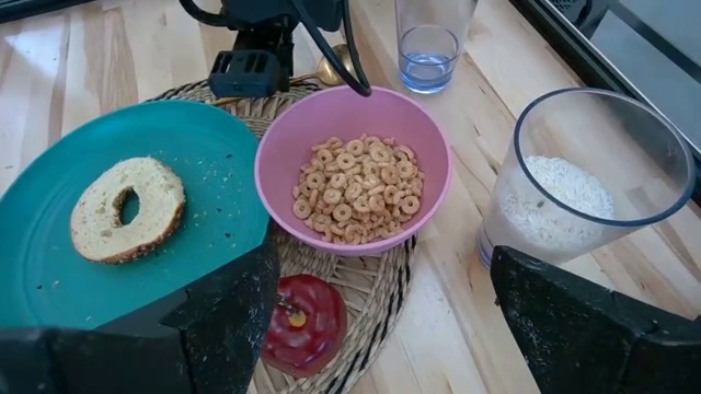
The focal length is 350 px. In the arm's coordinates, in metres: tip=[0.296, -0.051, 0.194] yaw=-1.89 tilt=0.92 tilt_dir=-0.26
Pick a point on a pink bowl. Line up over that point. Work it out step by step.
Pink bowl: at (334, 114)
Where the gripper would land: (390, 355)
Gap right in the image ≈ -0.043 m
Gap up in the image ≈ 0.210 m
Image right, in the arm's axes = (cos(yaw), sin(yaw)) = (cos(-1.89), sin(-1.89)) = (-0.314, -0.949)
Image up, in the arm's axes = (-sin(yaw), cos(yaw)) = (0.949, -0.314)
Move = gap right × image right + gap up × image up = -0.043 × (-0.314, -0.949) + 0.210 × (0.949, -0.314) = (0.213, -0.025) m
New position = tip + move = (0.296, -0.051) + (0.213, -0.025) = (0.509, -0.076) m
Length of the move = √(0.213² + (-0.025)²) = 0.214 m
Lined up to begin with (within 0.02 m)? 0.214 ≥ 0.02, so no
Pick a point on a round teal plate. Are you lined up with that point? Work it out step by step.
Round teal plate: at (61, 290)
Where the gripper would land: (390, 355)
Gap right in the image ≈ -0.285 m
Gap up in the image ≈ 0.052 m
Image right, in the arm's axes = (cos(yaw), sin(yaw)) = (cos(-1.89), sin(-1.89)) = (-0.314, -0.949)
Image up, in the arm's axes = (-sin(yaw), cos(yaw)) = (0.949, -0.314)
Move = gap right × image right + gap up × image up = -0.285 × (-0.314, -0.949) + 0.052 × (0.949, -0.314) = (0.139, 0.254) m
New position = tip + move = (0.296, -0.051) + (0.139, 0.254) = (0.435, 0.203) m
Length of the move = √(0.139² + 0.254²) = 0.290 m
Lined up (within 0.02 m)? 0.290 ≥ 0.02, so no
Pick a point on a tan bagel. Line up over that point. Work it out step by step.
Tan bagel: at (111, 242)
Where the gripper would land: (390, 355)
Gap right in the image ≈ -0.239 m
Gap up in the image ≈ 0.089 m
Image right, in the arm's axes = (cos(yaw), sin(yaw)) = (cos(-1.89), sin(-1.89)) = (-0.314, -0.949)
Image up, in the arm's axes = (-sin(yaw), cos(yaw)) = (0.949, -0.314)
Move = gap right × image right + gap up × image up = -0.239 × (-0.314, -0.949) + 0.089 × (0.949, -0.314) = (0.160, 0.199) m
New position = tip + move = (0.296, -0.051) + (0.160, 0.199) = (0.456, 0.148) m
Length of the move = √(0.160² + 0.199²) = 0.255 m
Lined up to begin with (within 0.02 m)? 0.255 ≥ 0.02, so no
